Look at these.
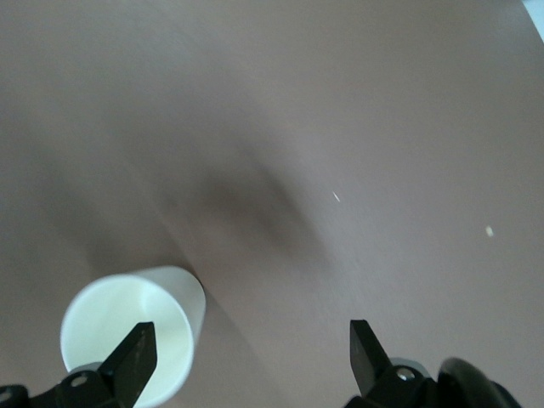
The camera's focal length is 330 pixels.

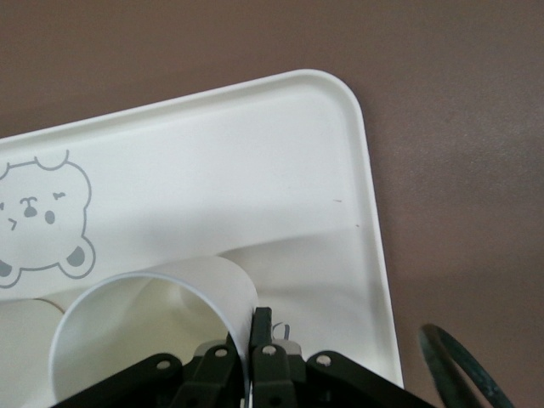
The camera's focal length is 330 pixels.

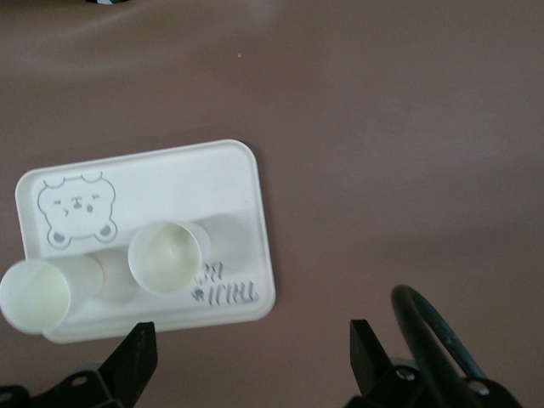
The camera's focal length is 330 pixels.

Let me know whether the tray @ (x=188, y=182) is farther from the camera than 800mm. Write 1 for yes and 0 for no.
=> 0
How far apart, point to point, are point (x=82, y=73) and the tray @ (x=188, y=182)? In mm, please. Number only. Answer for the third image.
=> 194
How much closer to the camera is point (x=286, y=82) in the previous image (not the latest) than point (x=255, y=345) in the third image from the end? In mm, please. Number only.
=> 66
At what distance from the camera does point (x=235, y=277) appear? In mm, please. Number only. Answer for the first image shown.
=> 261
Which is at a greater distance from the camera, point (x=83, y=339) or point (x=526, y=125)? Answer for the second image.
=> point (x=526, y=125)
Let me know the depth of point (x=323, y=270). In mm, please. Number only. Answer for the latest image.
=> 408
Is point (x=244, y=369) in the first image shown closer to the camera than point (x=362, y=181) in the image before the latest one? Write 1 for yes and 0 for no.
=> 0
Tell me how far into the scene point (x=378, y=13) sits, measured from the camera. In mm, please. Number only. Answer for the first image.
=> 259
